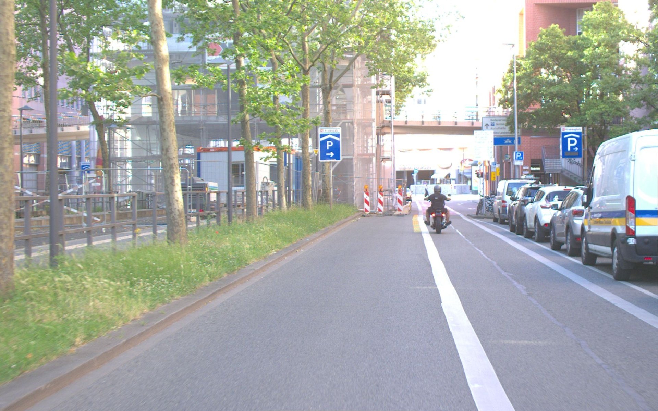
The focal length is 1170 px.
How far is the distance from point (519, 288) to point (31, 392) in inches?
429

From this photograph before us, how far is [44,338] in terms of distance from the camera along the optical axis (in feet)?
33.5

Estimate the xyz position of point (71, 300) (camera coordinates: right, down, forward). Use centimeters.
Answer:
(-265, 102, 1215)

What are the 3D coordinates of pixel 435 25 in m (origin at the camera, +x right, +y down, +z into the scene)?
(5.46, -8.77, 58.96)

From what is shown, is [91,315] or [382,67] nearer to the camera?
[91,315]

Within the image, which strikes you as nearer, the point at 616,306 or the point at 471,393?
the point at 471,393

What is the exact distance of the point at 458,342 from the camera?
11507mm

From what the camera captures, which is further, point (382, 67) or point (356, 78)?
point (356, 78)

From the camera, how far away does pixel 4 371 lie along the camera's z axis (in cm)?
845

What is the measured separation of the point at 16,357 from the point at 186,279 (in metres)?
6.23

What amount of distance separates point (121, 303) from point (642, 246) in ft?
31.1

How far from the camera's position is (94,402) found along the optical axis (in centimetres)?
807

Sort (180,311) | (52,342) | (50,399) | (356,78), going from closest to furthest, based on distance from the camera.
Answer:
(50,399) → (52,342) → (180,311) → (356,78)

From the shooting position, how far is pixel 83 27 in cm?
6072

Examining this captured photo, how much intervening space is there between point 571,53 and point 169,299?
4813 cm

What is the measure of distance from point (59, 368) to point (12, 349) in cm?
59

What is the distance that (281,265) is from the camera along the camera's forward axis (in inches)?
842

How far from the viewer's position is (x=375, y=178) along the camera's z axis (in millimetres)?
66231

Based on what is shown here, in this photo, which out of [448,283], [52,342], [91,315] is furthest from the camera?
[448,283]

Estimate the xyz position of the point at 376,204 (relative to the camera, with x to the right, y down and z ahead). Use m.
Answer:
(2.51, 0.14, 59.56)

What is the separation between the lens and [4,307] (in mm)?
11381

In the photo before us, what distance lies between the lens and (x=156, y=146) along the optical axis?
73.2 m

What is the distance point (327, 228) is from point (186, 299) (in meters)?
21.5
